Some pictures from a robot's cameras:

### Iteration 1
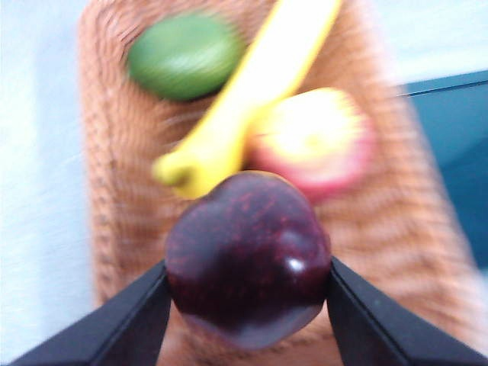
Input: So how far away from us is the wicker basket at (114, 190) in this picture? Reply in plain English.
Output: Around 20.6 cm.
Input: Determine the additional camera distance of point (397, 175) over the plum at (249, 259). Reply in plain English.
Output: 12.5 cm farther.

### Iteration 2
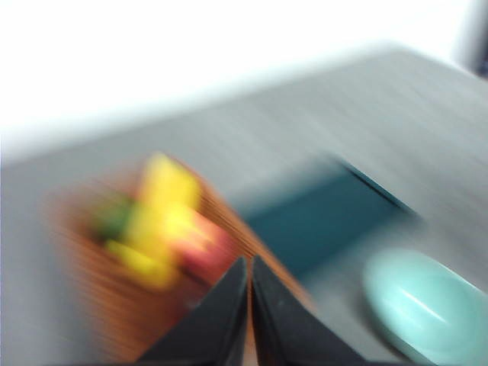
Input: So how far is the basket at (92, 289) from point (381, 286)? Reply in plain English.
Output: Around 34.8 cm, point to point.
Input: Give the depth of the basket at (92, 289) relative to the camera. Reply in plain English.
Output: Roughly 36.8 cm.

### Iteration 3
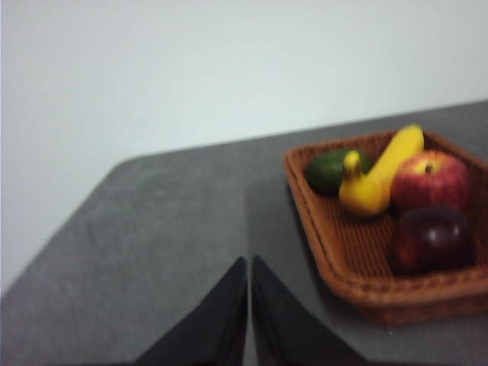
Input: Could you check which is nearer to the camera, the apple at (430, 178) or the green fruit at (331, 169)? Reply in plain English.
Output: Looks like the apple.

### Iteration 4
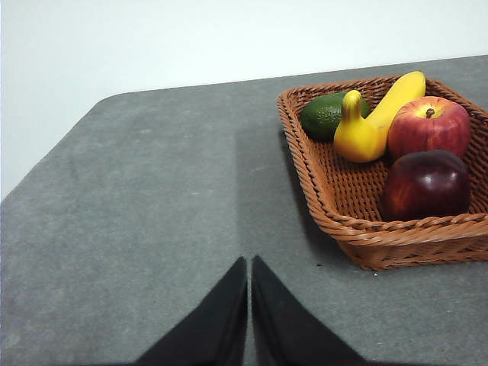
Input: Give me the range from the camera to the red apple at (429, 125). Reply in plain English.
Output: The camera is 30.3 cm from the red apple at (429, 125).
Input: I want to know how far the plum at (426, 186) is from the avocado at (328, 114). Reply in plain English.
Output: Around 17.4 cm.
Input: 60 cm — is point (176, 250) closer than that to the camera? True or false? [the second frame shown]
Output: true
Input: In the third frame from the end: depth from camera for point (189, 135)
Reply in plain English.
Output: Around 69.9 cm.
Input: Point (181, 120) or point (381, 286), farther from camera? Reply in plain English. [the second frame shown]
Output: My answer is point (181, 120).
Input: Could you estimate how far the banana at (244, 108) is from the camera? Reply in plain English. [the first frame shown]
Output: It's about 22.3 cm away.
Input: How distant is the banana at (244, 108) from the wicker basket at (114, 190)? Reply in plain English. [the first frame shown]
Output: 9.5 cm or so.
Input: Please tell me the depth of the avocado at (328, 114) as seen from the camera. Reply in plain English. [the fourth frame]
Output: Around 39.8 cm.
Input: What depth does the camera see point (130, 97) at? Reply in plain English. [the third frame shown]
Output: The camera is 70.0 cm from point (130, 97).
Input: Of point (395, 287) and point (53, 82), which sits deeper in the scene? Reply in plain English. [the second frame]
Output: Point (53, 82).
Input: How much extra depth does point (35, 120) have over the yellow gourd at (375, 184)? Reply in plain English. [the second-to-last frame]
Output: The gap is 35.9 cm.
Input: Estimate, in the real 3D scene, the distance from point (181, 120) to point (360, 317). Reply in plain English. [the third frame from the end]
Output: I get 51.1 cm.
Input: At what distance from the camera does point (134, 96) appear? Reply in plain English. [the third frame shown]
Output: Estimated at 70.0 cm.
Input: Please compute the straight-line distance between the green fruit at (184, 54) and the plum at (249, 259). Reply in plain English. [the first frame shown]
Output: The distance is about 18.7 cm.
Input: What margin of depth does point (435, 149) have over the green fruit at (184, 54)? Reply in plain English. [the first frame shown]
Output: My estimate is 4.5 cm.
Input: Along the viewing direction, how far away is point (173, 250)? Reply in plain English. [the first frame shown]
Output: Approximately 9.9 cm.
